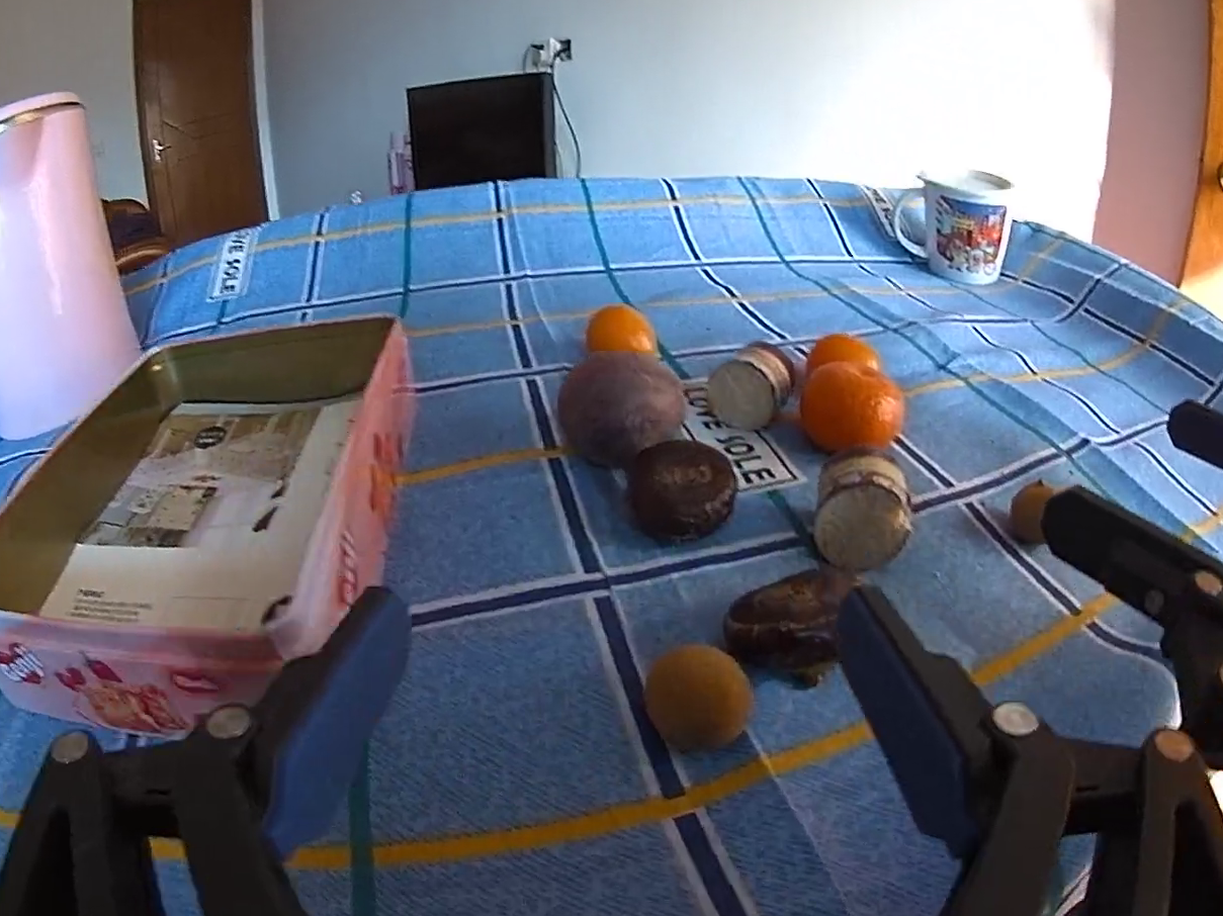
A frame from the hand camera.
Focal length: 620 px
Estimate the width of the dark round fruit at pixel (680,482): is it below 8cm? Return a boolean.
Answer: true
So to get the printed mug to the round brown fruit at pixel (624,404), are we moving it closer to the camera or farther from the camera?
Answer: closer
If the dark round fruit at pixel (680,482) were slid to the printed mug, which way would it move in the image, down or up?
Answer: up
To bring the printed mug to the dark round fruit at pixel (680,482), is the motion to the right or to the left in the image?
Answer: left
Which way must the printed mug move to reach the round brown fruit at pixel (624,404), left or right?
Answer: left
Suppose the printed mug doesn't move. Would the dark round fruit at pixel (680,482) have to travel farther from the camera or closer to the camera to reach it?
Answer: farther
